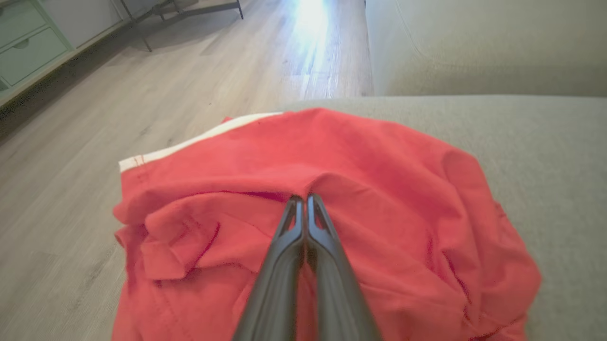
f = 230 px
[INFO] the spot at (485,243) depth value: 10 cm.
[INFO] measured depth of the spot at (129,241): 14 cm.
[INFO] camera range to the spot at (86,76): 145 cm.
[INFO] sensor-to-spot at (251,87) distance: 106 cm.
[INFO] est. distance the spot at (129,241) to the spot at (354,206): 13 cm.
